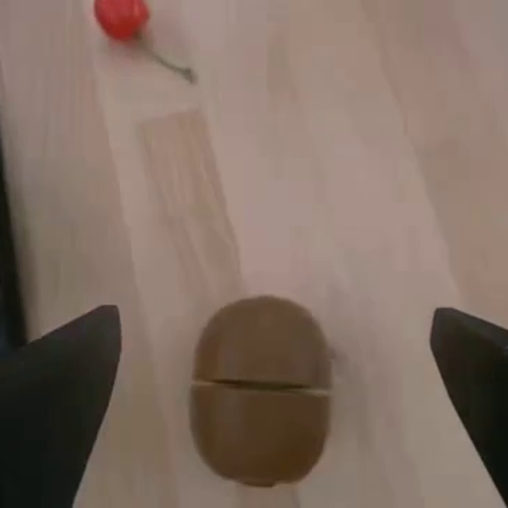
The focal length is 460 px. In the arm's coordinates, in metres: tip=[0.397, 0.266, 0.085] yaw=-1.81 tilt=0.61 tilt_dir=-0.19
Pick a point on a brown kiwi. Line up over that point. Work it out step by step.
Brown kiwi: at (261, 388)
Spot straight below the gripper: (276, 342)
Offset right in the picture ~ -0.005 m
Offset up in the picture ~ -0.016 m
Picture right, in the arm's axes = (cos(yaw), sin(yaw)) = (cos(-1.81), sin(-1.81)) = (-0.237, -0.972)
Picture up, in the arm's axes = (-sin(yaw), cos(yaw)) = (0.972, -0.237)
Move = offset right * picture right + offset up * picture up = -0.005 * (-0.237, -0.972) + (-0.016) * (0.972, -0.237) = (-0.014, 0.009) m
Goal = tip + move = (0.397, 0.266) + (-0.014, 0.009) = (0.383, 0.275) m
Length of the move = sqrt((-0.014)**2 + 0.009**2) = 0.017 m
Lined up before the move (within 0.02 m)? 0.017 < 0.02, so yes
